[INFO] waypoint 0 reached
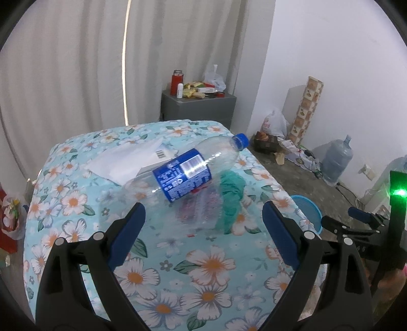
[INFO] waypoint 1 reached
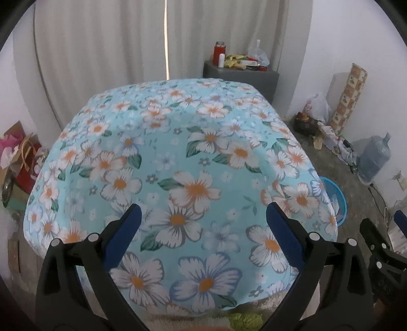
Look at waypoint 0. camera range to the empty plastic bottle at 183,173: 23 cm
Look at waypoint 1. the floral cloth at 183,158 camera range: 25 cm
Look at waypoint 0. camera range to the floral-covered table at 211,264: 19 cm
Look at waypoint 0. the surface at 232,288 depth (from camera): 17 cm
